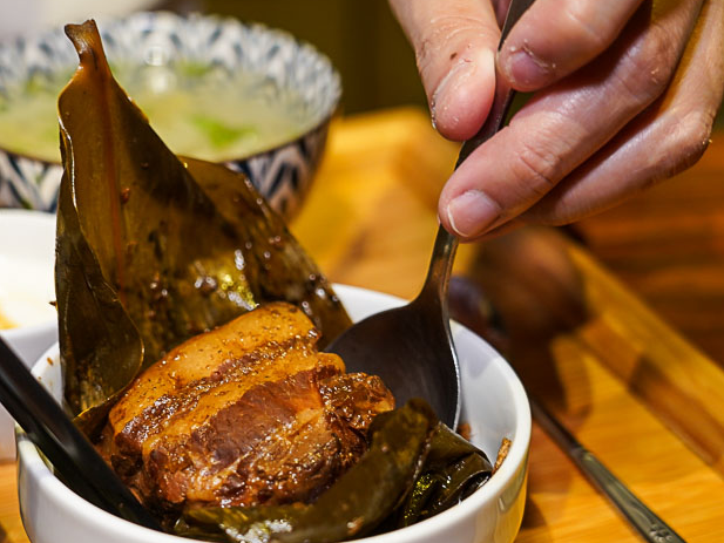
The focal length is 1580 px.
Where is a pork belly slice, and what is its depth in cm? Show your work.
Position in the image: (243, 418)
Edges: (102, 450), (381, 382)
Apparent span = sqrt((381 - 102)^2 + (450 - 382)^2) = 287 px
True span ≈ 6.9 cm
Distance = focal length * true span / apparent span = 1580 * 6.9 / 287 = 38.0 cm
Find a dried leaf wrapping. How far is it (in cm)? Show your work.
Position in the image: (200, 282)
Edges: (59, 102), (397, 524)
Apparent span = sqrt((397 - 59)^2 + (524 - 102)^2) = 541 px
True span ≈ 14.2 cm
Distance = focal length * true span / apparent span = 1580 * 14.2 / 541 = 41.5 cm
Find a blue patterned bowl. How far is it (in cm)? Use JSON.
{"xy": [134, 51], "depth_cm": 62.1}
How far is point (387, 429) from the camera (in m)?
0.38
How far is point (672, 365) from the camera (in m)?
0.48
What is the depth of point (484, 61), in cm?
39.1
